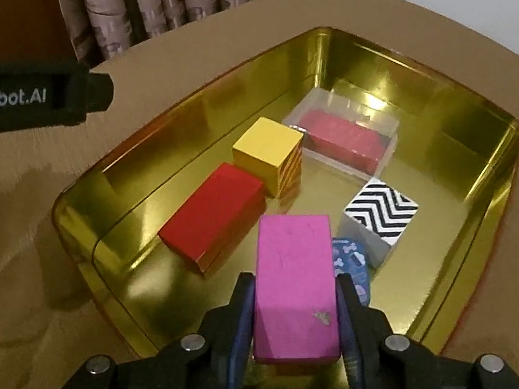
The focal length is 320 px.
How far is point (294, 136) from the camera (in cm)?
18.5
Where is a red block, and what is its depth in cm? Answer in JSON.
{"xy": [211, 220], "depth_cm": 16.9}
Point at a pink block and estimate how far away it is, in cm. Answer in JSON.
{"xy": [294, 285], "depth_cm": 11.1}
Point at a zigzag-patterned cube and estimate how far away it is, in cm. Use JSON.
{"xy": [380, 214], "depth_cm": 15.0}
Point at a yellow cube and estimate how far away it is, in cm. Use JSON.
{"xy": [268, 155], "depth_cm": 17.8}
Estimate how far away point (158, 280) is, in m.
0.166
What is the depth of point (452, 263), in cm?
16.7
